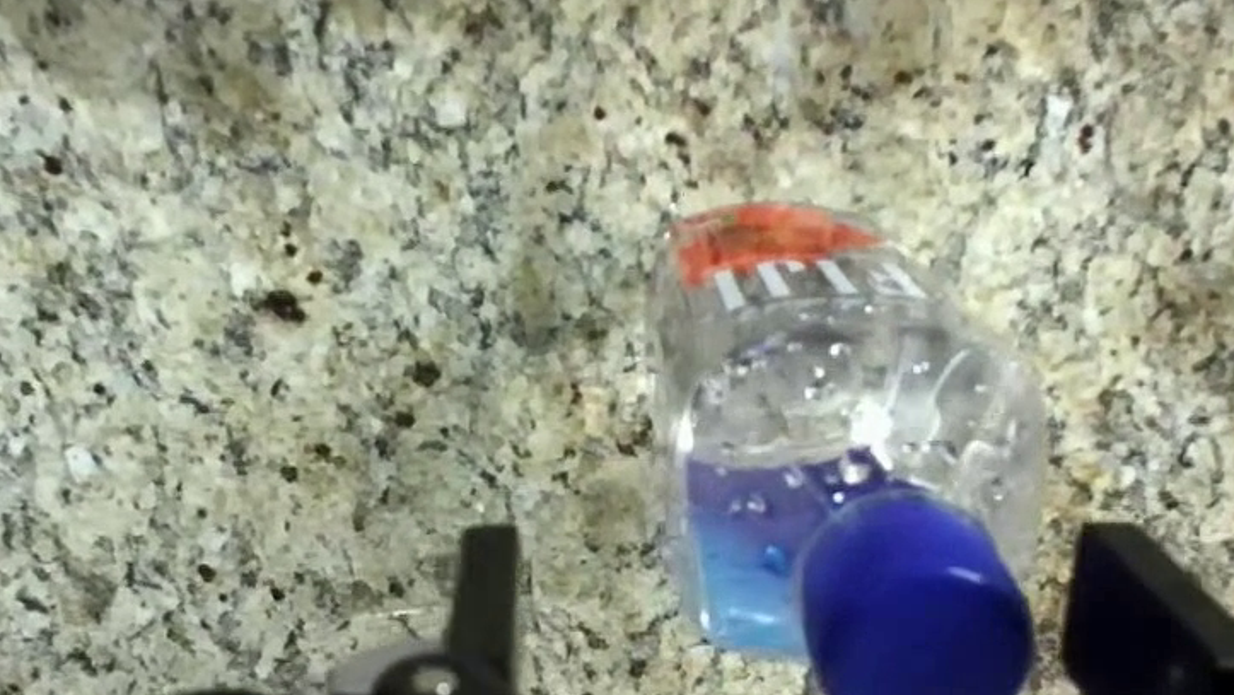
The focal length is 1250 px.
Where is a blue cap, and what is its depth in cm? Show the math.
Position in the image: (915, 610)
Edges: (815, 674), (1002, 566)
Apparent span = √((1002 - 815)² + (674 - 566)²) = 216 px
Physical span ≈ 2.9 cm
Distance = focal length × physical span / apparent span = 1250 × 2.9 / 216 = 16.8 cm
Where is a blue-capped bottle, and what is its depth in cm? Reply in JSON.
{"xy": [801, 359], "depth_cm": 20.9}
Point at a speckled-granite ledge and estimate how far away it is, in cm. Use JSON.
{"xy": [232, 132], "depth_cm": 32.1}
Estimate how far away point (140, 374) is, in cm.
34.5
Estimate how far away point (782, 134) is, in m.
0.319
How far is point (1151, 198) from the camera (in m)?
0.324
